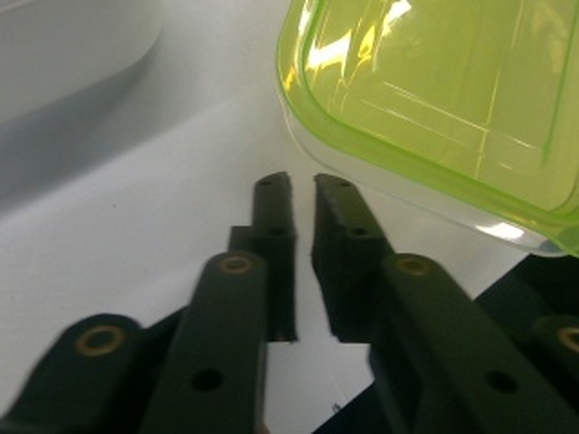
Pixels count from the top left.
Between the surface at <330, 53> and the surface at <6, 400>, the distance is 15.1 centimeters.
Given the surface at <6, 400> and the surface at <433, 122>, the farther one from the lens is the surface at <433, 122>.
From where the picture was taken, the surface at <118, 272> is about 12.4 centimeters away.
